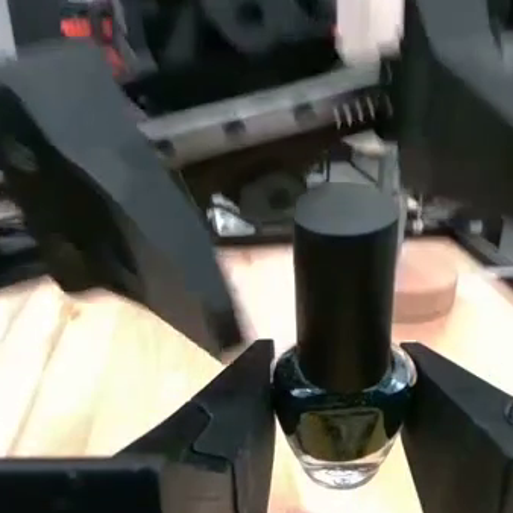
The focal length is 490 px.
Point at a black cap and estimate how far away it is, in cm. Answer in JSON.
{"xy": [345, 240], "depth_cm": 7.0}
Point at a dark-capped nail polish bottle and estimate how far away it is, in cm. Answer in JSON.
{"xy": [345, 377], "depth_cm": 8.3}
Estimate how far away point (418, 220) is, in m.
0.692
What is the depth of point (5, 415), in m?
0.361
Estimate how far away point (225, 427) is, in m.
0.065
